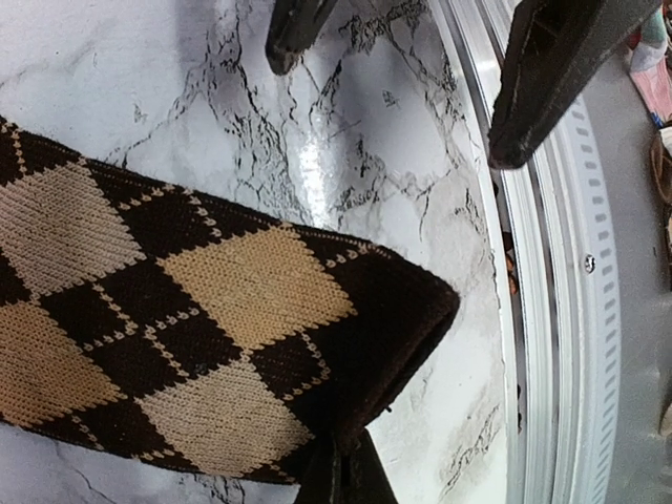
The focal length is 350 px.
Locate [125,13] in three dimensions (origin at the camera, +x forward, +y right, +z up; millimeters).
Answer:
(81, -71, 80)

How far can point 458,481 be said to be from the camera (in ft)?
0.403

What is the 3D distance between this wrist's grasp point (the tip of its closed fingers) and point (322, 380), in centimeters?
2.1

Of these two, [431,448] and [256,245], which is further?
[431,448]

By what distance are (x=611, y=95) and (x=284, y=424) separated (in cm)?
31.4

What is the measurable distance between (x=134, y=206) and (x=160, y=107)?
0.032 meters

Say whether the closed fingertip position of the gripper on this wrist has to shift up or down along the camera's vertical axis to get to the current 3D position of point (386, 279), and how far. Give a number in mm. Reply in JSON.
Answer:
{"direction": "up", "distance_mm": 48}

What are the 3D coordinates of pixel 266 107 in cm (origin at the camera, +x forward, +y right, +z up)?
(10.0, -2.3, 4.6)

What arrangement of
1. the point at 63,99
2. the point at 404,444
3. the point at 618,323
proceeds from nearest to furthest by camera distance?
the point at 63,99
the point at 404,444
the point at 618,323

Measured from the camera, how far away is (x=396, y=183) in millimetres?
116

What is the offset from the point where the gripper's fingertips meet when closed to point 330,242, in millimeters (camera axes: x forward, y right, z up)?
(3, -4, 58)

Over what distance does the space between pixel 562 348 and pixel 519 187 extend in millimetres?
85

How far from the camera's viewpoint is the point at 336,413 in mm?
93

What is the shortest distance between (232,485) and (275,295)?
0.202ft

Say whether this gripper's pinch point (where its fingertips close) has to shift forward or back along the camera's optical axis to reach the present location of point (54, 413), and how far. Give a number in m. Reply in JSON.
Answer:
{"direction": "back", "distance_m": 0.027}

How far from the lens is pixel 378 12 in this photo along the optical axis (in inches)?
4.66

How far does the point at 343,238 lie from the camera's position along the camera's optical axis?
9.7 cm

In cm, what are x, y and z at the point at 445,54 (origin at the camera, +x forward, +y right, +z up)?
(13.0, 4.4, 8.8)

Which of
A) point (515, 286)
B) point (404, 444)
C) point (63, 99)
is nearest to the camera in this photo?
point (63, 99)

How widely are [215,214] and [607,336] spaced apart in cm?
22.5

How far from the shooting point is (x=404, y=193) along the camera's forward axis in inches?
4.61

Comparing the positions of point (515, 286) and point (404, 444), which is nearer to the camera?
point (404, 444)

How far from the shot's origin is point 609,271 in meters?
0.178

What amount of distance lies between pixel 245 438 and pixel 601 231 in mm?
214

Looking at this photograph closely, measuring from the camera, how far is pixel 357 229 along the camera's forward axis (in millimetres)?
109

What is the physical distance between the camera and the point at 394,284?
3.67 inches

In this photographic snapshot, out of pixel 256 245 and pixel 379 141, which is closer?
pixel 256 245
